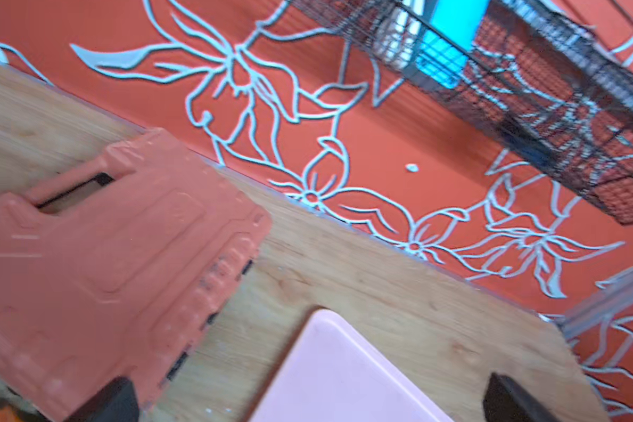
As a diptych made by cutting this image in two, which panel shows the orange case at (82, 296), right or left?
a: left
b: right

a: left

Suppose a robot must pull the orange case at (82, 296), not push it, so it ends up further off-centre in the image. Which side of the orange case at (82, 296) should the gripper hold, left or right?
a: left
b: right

a: left

